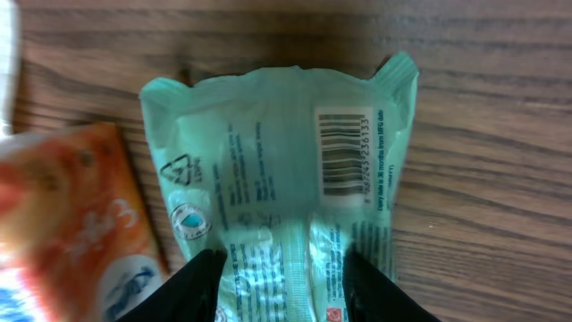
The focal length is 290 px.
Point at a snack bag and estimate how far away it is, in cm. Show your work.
Location: (277, 139)
Opposite edges: (167, 208), (397, 185)
Size in pixels = √((397 − 167)² + (208 − 185)²) = 231 px
Real size ≈ 6.6 cm
Distance = focal length × real size ÷ size in pixels = 290 × 6.6 ÷ 231 = 8.3 cm
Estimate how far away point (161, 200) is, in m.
0.118
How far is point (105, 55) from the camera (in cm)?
10.0
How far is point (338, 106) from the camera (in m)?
0.076
